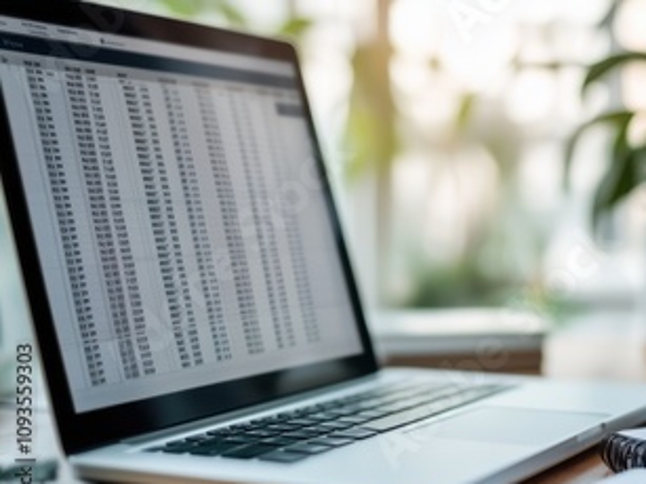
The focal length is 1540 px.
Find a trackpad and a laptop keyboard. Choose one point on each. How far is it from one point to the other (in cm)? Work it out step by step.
Trackpad: pixel (514, 426), depth ≈ 71.5 cm
Laptop keyboard: pixel (329, 421), depth ≈ 70.7 cm
Offset across the image ≈ 8.5 cm
Depth offset = 71.5 − 70.7 = 0.8 cm
Distance = √(offset across the image² + depth offset²) = √(8.5² + 0.8²) = 8.5 cm
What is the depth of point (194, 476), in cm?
62.2
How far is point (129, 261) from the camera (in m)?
0.710
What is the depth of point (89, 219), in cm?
69.3
